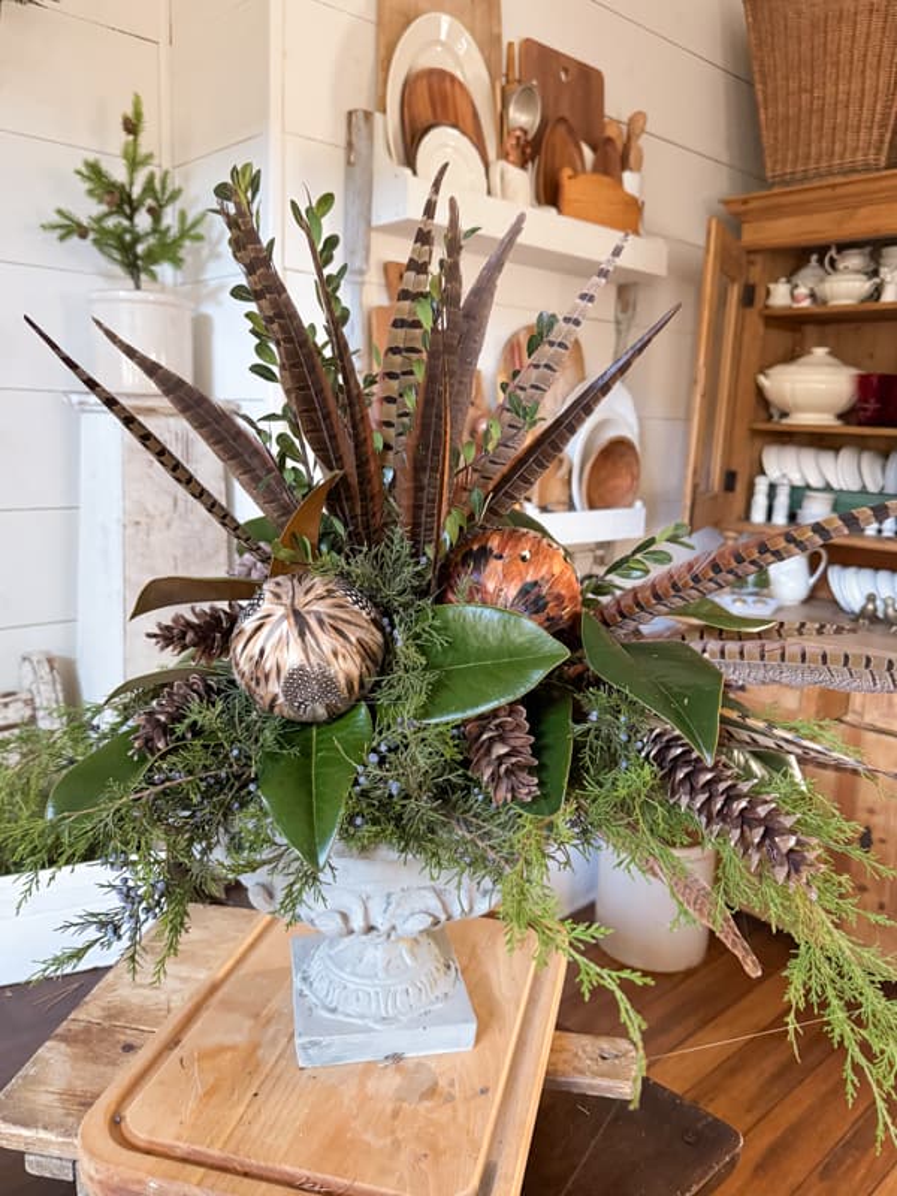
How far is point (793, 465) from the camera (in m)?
2.520
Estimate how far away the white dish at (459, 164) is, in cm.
183.5
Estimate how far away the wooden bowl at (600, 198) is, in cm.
208.0
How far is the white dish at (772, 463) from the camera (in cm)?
255.9
